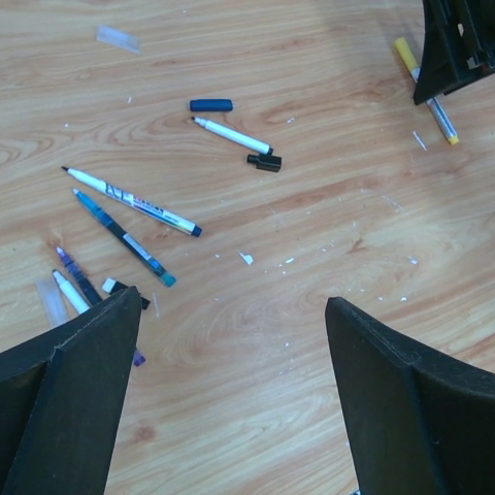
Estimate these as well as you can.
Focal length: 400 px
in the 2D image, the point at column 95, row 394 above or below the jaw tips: below
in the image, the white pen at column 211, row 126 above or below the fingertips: above
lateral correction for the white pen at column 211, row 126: left
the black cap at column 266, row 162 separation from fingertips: 27 centimeters
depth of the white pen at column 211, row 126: 39 centimeters
